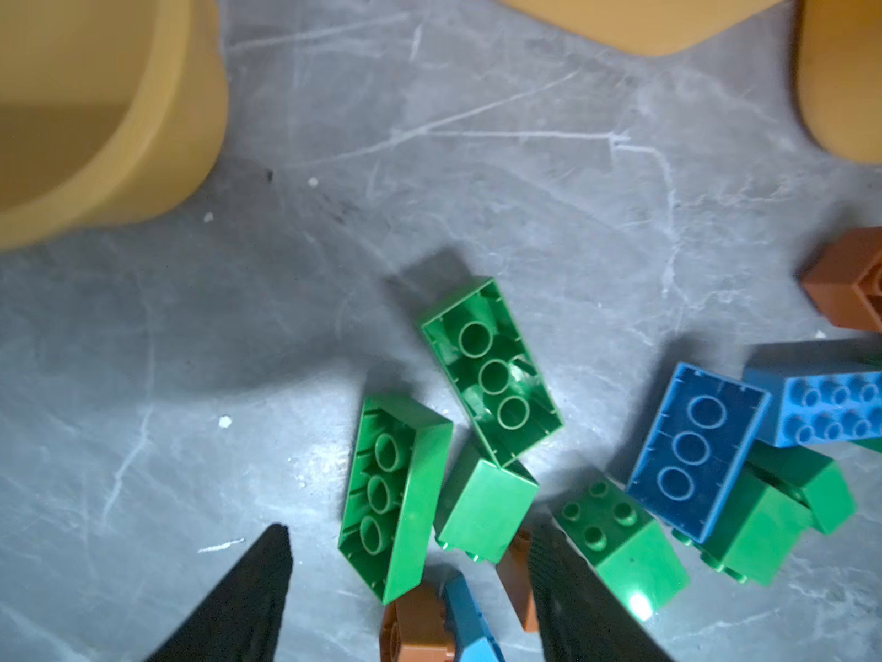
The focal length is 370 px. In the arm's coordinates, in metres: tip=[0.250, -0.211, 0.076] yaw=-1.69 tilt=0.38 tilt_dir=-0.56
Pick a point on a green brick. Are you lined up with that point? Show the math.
Green brick: pixel (403, 435)
Where the gripper would land: (393, 469)
Error right in the image ≈ 0.004 m
Error up in the image ≈ 0.012 m
Image right, in the arm's axes = (cos(yaw), sin(yaw)) = (cos(-1.69), sin(-1.69)) = (-0.119, -0.993)
Image up, in the arm's axes = (-sin(yaw), cos(yaw)) = (0.993, -0.119)
Move = error right × image right + error up × image up = 0.004 × (-0.119, -0.993) + 0.012 × (0.993, -0.119) = (0.011, -0.005) m
Goal = tip + move = (0.250, -0.211) + (0.011, -0.005) = (0.261, -0.216) m
Length of the move = √(0.011² + (-0.005)²) = 0.012 m
Lined up (within 0.02 m)? 0.012 < 0.02, so yes
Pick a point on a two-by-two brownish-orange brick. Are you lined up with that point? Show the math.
Two-by-two brownish-orange brick: pixel (414, 635)
Where the gripper would land: (393, 469)
Error right in the image ≈ 0.008 m
Error up in the image ≈ -0.067 m
Image right, in the arm's axes = (cos(yaw), sin(yaw)) = (cos(-1.69), sin(-1.69)) = (-0.119, -0.993)
Image up, in the arm's axes = (-sin(yaw), cos(yaw)) = (0.993, -0.119)
Move = error right × image right + error up × image up = 0.008 × (-0.119, -0.993) + (-0.067) × (0.993, -0.119) = (-0.067, 0.000) m
Goal = tip + move = (0.250, -0.211) + (-0.067, 0.000) = (0.183, -0.211) m
Length of the move = √((-0.067)² + 0.000²) = 0.067 m
Lined up (within 0.02 m)? 0.067 ≥ 0.02, so no
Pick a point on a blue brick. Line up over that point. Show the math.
Blue brick: pixel (701, 437)
Where the gripper would land: (393, 469)
Error right in the image ≈ 0.131 m
Error up in the image ≈ 0.003 m
Image right, in the arm's axes = (cos(yaw), sin(yaw)) = (cos(-1.69), sin(-1.69)) = (-0.119, -0.993)
Image up, in the arm's axes = (-sin(yaw), cos(yaw)) = (0.993, -0.119)
Move = error right × image right + error up × image up = 0.131 × (-0.119, -0.993) + 0.003 × (0.993, -0.119) = (-0.013, -0.130) m
Goal = tip + move = (0.250, -0.211) + (-0.013, -0.130) = (0.237, -0.341) m
Length of the move = √((-0.013)² + (-0.130)²) = 0.131 m
Lined up before the move (within 0.02 m)? 0.131 ≥ 0.02, so no
